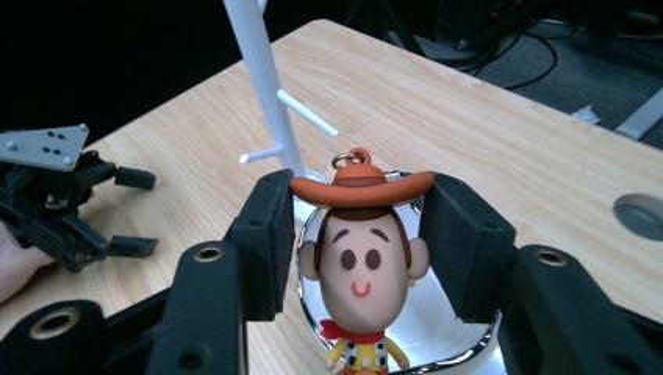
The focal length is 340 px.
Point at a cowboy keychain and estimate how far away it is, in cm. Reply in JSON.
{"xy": [361, 260], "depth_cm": 9.1}
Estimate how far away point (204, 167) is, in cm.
41.6
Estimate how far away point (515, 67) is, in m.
1.423
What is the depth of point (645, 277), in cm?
26.0
